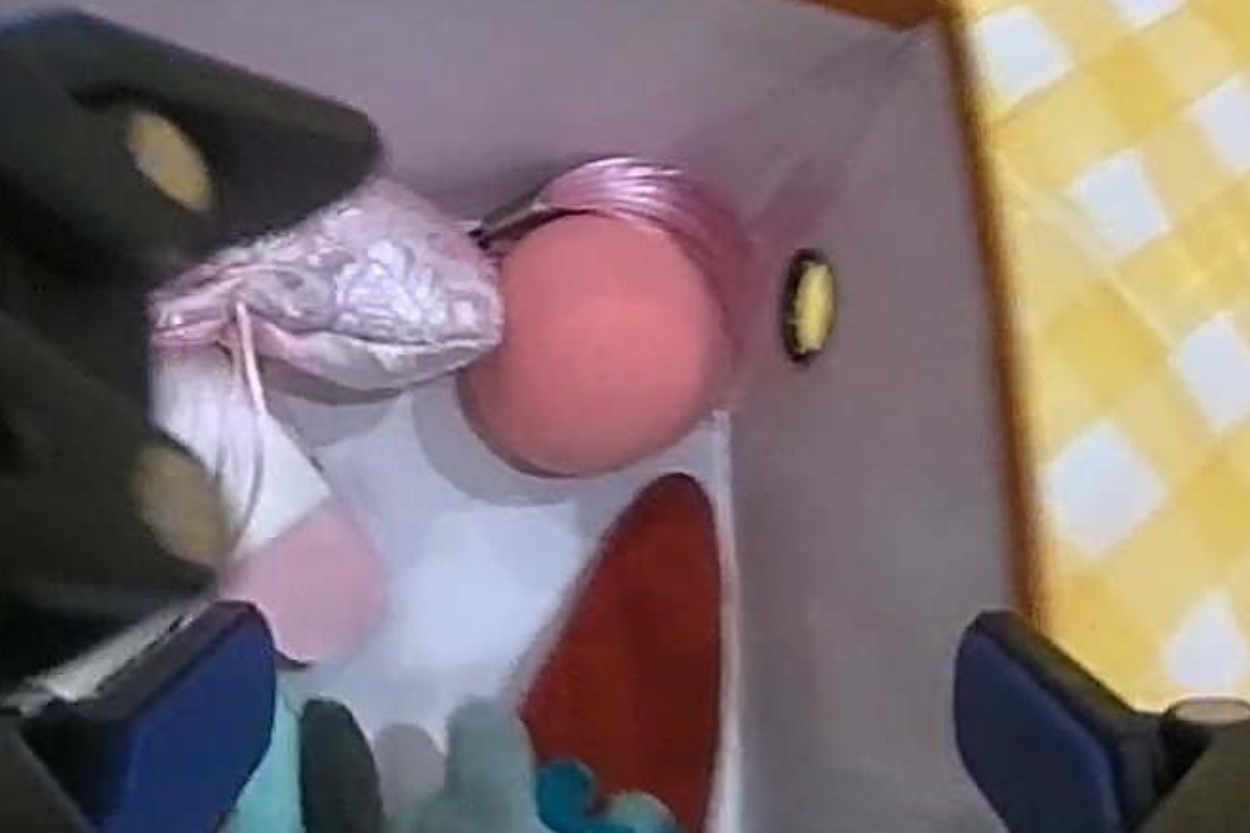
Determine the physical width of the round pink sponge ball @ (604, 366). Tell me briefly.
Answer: In reality, the round pink sponge ball @ (604, 366) is 44 millimeters wide.
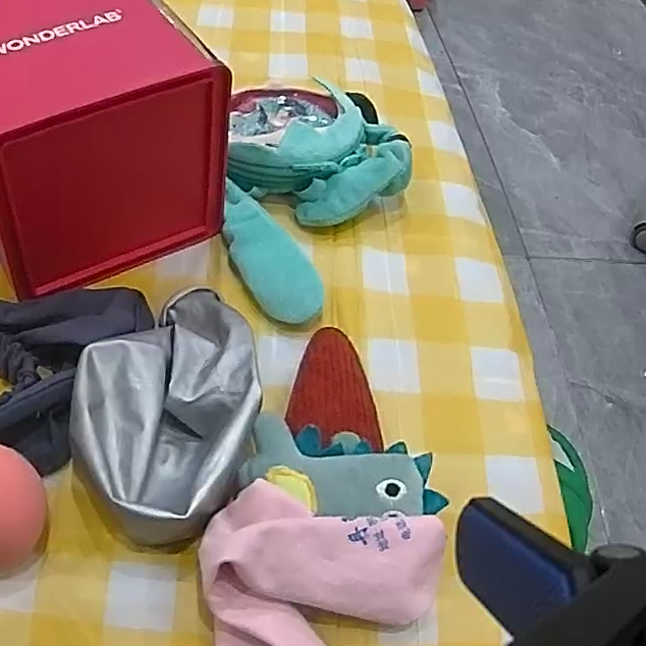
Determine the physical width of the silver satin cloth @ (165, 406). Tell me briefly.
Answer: In reality, the silver satin cloth @ (165, 406) is 84 millimeters wide.
